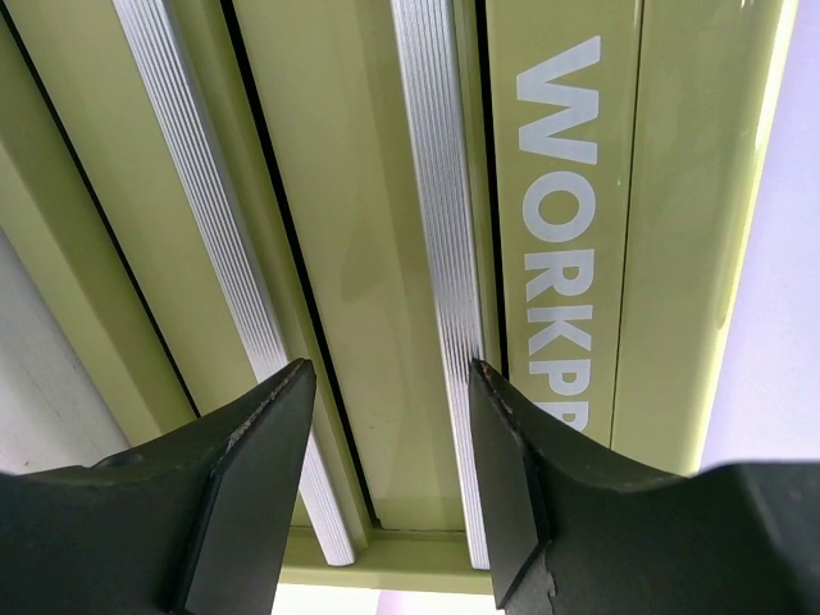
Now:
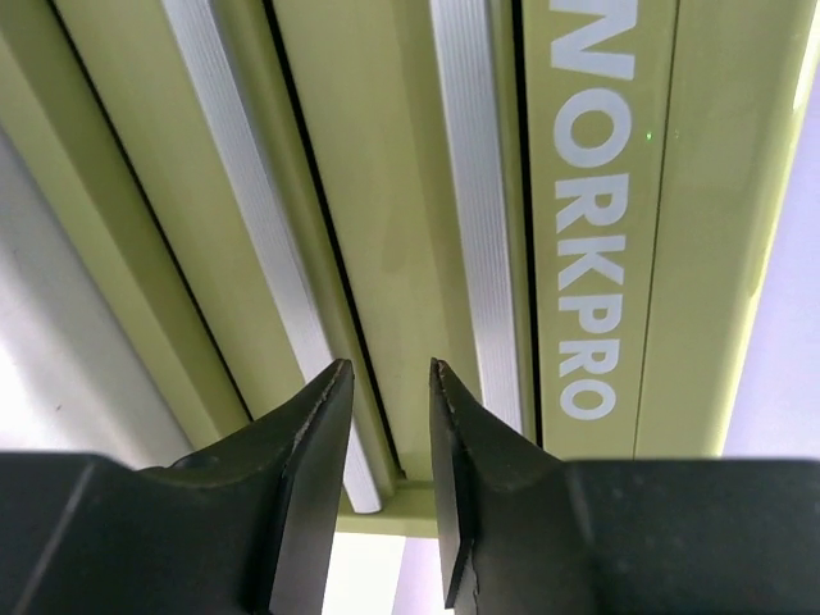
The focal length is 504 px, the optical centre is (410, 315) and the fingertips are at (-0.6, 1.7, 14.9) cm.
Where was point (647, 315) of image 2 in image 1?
[615, 377]
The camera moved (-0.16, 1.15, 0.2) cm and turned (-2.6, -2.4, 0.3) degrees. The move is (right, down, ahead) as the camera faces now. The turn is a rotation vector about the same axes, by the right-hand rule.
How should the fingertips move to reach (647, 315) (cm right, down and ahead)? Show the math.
Same point in image 1: (615, 377)
Lens distortion: small
With the camera's turn undone = (615, 377) rotated by (2.6, 2.4, -0.3) degrees = (639, 354)
Shift in y = 354 - 315 = 39 px
Pixels from centre = 354 - 315 = 39 px
Depth = (focal length · move down - pixels from centre · move ahead) / shift = (504 · 1.15 - 39 · 0.2) / 39 = (579.6 - 7.8) / 39 = 571.8 / 39 = 14.7 cm
Right of the camera = (x - centre x) · depth / focal length = (647 - 410) · 14.7 / 504 = 6.9 cm
Down from the camera = (y - centre y) · depth / focal length = (315 - 315) · 14.7 / 504 = 0.0 cm
Offset = (right, down, depth) - fingertips = (6.9, 0.0, 14.7) - (-0.6, 1.7, 14.9) = (7.5, -1.7, -0.2) cm
Is that point where the fingertips would close? no
